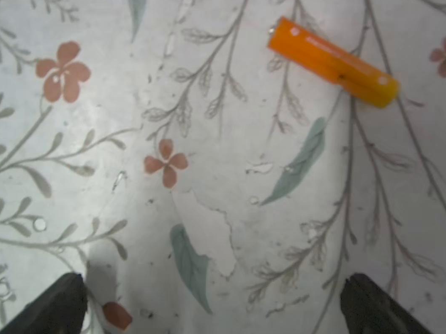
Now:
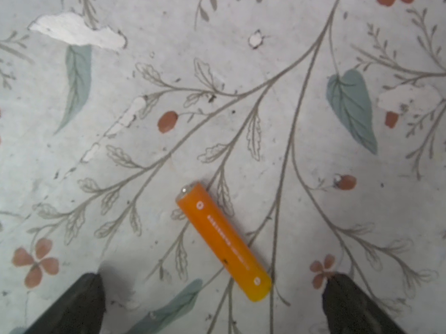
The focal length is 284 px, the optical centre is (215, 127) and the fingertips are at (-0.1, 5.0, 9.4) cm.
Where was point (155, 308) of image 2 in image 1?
[289, 162]
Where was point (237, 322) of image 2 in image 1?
[374, 143]
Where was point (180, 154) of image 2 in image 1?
[251, 6]
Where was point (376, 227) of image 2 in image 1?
out of view
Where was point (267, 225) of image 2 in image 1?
[368, 35]
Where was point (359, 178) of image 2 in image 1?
out of view
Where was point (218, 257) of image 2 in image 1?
[331, 81]
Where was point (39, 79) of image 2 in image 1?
[97, 0]
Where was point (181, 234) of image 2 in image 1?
[285, 82]
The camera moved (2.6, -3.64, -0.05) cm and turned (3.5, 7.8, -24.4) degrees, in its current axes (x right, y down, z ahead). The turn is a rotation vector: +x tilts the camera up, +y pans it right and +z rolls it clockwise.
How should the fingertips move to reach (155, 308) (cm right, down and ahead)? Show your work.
In image 1: (289, 162)
Lens distortion: small
Without the rotation = (289, 162) rotated by (-3.5, -7.8, 24.4) degrees = (226, 198)
Disparity in y = 198 − 308 = -110 px
Pixels from centre = 198 − 127 = 71 px
Depth = (focal length × move down − pixels from centre × move ahead) / disparity = (284 × (-3.64) − 71 × (-0.05)) / (-110) = (-1033.76 − (-3.55)) / (-110) = -1030.21 / (-110) = 9.4 cm
Right of the camera ≈ -2.0 cm
Down from the camera ≈ 5.6 cm
From the fingertips = (right, down, depth) − fingertips = (-2.0, 5.6, 9.4) − (-0.1, 5.0, 9.4) = (-1.9, 0.6, 0.0) cm
Would the fingertips close on that exact spot? yes
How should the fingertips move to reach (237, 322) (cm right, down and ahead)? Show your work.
In image 1: (374, 143)
Lens distortion: small, but non-square pixels can throw off triangulation
Depth ≈ 10.5 cm
Right of the camera ≈ 0.8 cm
Down from the camera ≈ 6.8 cm
From the fingertips = (right, down, depth) − fingertips = (0.8, 6.8, 10.5) − (-0.1, 5.0, 9.4) = (0.9, 1.8, 1.1) cm
Would the fingertips close on that exact spot? no
